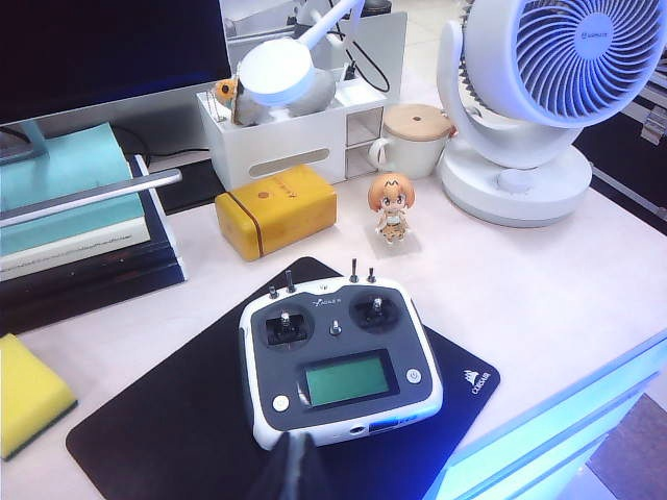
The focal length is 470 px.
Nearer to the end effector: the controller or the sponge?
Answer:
controller
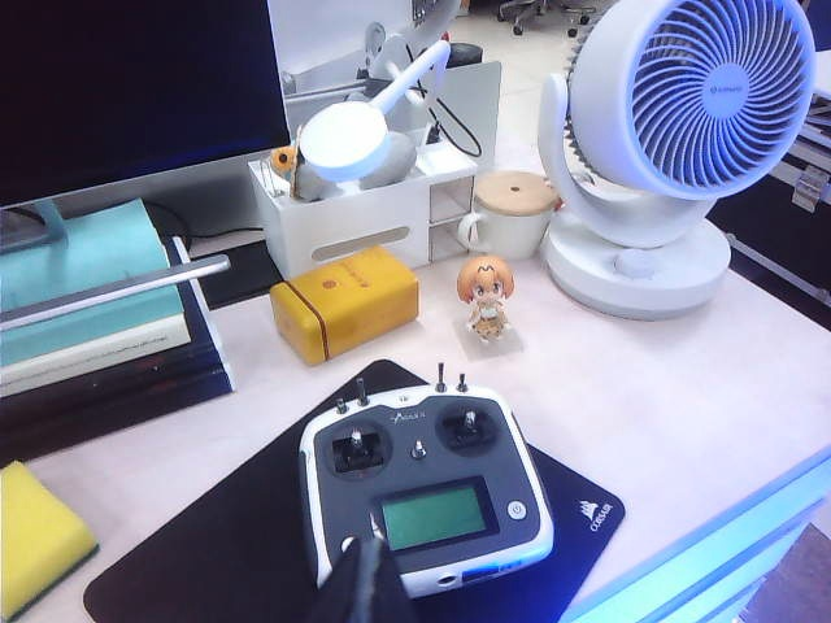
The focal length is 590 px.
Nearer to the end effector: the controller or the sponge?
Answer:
controller
